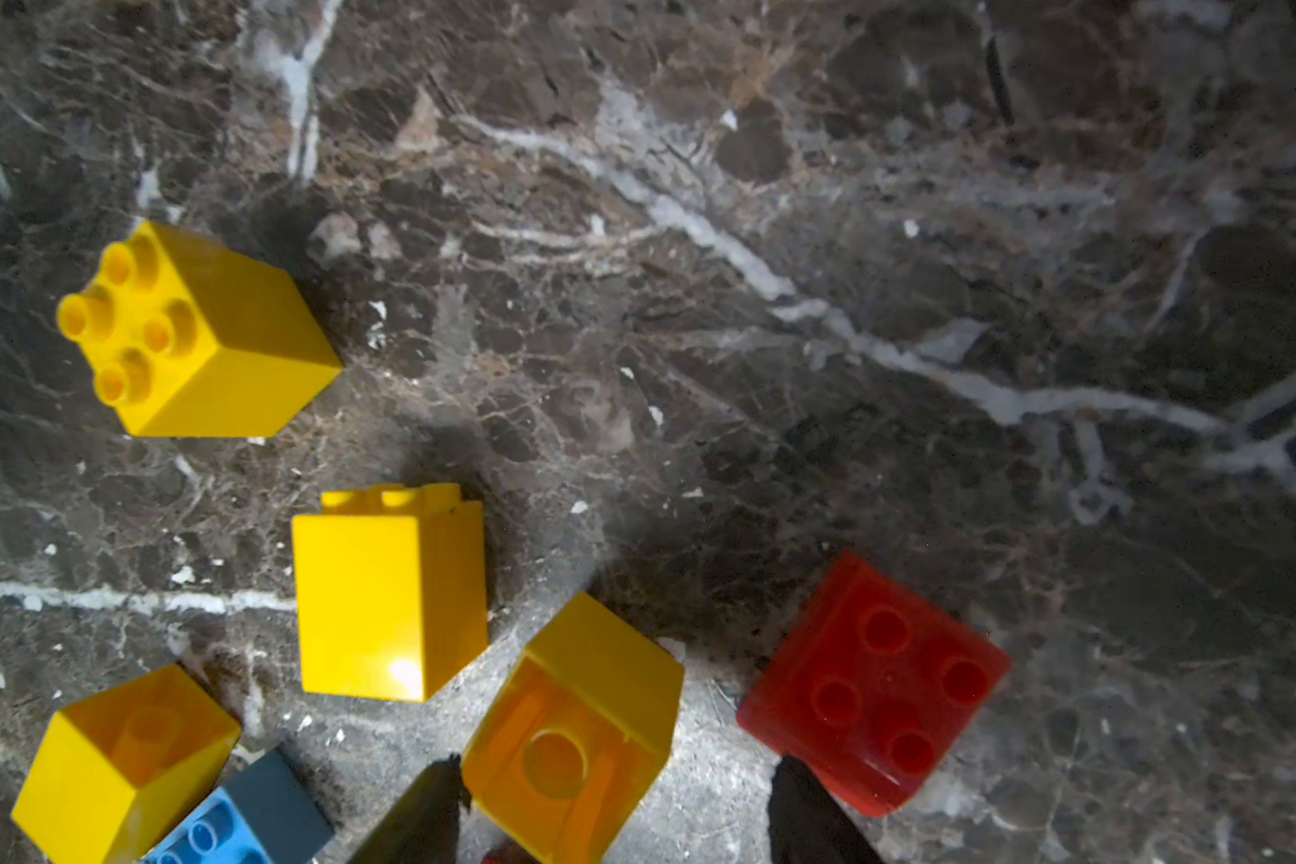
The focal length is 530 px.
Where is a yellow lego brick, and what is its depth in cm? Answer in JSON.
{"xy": [134, 751], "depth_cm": 14.4}
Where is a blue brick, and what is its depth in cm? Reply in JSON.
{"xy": [243, 842], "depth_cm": 14.6}
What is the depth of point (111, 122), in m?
0.159
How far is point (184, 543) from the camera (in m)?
0.167
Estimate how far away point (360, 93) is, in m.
0.141
